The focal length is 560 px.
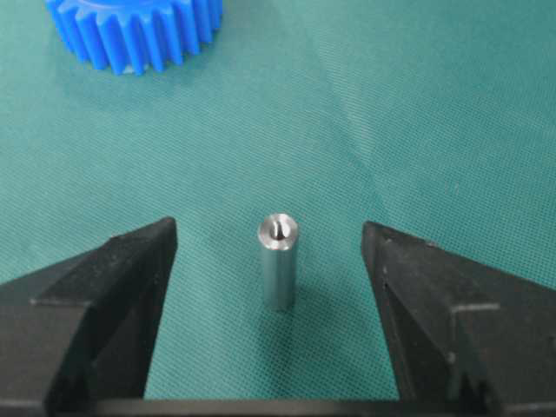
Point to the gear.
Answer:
(134, 30)

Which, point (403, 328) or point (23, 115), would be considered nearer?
point (403, 328)

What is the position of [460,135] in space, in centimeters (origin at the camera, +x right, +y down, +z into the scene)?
(7.8, -3.4, 23.5)

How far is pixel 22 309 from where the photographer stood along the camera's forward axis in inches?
3.38

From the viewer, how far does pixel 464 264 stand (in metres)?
0.109

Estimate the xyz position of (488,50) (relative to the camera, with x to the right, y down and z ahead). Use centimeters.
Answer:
(9.9, -7.7, 26.0)

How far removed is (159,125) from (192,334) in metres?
0.094

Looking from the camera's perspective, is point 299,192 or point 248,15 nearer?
point 299,192

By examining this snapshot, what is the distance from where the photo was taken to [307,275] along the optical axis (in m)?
0.203

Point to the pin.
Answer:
[279,261]

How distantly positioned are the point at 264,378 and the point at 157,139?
109 mm

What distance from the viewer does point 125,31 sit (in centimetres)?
23.5

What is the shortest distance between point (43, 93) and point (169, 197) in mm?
82

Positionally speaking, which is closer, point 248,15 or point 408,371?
point 408,371

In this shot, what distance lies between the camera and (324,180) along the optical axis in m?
0.225

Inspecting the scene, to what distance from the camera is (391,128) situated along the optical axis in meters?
0.237

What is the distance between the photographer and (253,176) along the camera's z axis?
226mm

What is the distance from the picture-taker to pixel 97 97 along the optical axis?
248 millimetres

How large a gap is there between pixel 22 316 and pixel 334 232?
14.2 cm
